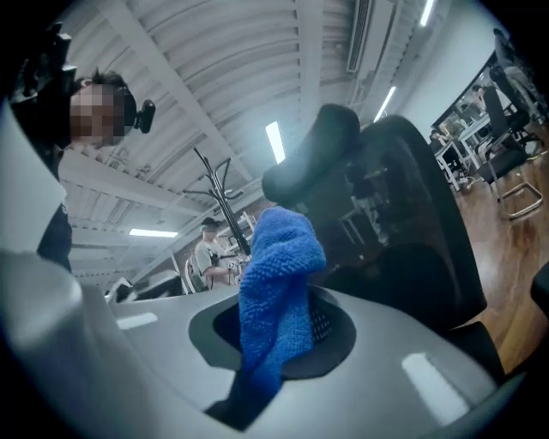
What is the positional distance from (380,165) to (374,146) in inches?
2.03

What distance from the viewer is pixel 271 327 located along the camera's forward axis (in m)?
0.063

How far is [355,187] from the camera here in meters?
0.273

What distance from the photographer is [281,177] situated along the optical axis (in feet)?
1.326

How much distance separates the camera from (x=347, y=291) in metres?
0.265

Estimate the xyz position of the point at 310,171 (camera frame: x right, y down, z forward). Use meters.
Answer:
(0.094, -0.132, 0.342)

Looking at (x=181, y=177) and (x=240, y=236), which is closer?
(x=240, y=236)

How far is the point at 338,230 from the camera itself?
297mm

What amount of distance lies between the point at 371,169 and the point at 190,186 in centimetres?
307.2

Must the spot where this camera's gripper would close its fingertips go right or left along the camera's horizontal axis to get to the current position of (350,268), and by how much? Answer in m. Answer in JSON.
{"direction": "right", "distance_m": 0.179}

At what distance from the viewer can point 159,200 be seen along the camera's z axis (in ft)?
6.250

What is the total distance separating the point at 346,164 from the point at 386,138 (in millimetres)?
115

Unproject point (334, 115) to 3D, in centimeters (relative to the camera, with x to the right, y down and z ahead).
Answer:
(14.2, -25.7, 25.7)

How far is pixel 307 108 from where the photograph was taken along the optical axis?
1.917 m

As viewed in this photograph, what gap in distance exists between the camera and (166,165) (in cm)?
168.3

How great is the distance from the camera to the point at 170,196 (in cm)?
219.5

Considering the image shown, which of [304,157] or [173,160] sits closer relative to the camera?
[304,157]

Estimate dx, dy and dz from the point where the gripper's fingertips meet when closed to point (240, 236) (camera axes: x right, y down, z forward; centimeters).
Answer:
(-18.9, 4.2, 57.8)

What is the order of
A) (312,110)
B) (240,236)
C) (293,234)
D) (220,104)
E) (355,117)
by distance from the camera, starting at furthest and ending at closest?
(312,110) > (220,104) > (240,236) > (355,117) > (293,234)

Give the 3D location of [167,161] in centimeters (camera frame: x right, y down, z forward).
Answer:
(-177.4, -92.9, 164.5)

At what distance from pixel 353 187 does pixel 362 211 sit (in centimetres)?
6.0

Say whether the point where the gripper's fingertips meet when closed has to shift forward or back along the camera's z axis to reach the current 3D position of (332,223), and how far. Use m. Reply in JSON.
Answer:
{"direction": "forward", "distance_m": 0.201}

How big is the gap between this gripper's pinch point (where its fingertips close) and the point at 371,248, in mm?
253

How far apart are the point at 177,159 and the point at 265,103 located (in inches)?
66.71

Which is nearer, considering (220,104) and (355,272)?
(355,272)

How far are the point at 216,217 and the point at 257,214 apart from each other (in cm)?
115.1

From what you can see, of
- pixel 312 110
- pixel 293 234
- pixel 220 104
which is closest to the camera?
pixel 293 234
